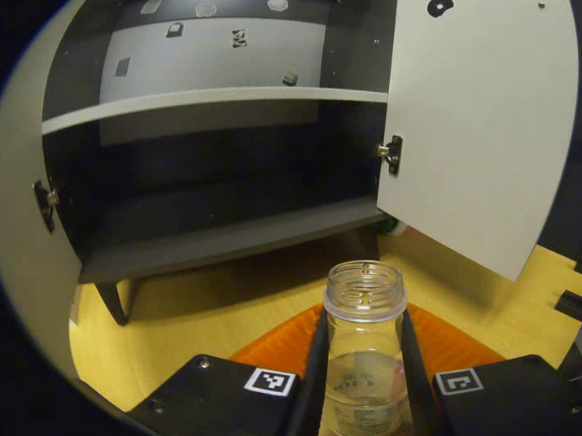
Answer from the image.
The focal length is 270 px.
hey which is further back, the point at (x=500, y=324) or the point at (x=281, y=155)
The point at (x=281, y=155).

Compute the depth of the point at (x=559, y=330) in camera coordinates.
About 21.6 cm.

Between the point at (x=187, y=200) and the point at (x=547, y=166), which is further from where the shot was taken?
The point at (x=187, y=200).

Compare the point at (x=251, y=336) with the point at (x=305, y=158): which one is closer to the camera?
The point at (x=251, y=336).

